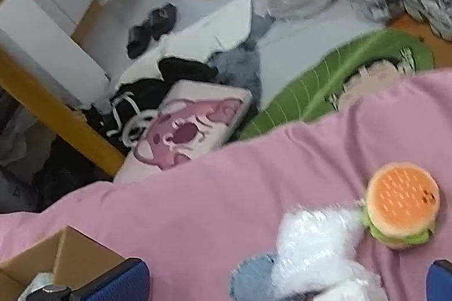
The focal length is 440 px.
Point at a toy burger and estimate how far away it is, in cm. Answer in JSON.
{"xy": [402, 197], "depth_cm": 27.6}
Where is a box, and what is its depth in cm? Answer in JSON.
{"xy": [70, 255], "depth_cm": 32.7}
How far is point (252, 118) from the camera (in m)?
1.191
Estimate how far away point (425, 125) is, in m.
0.325
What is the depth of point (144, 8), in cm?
218.3
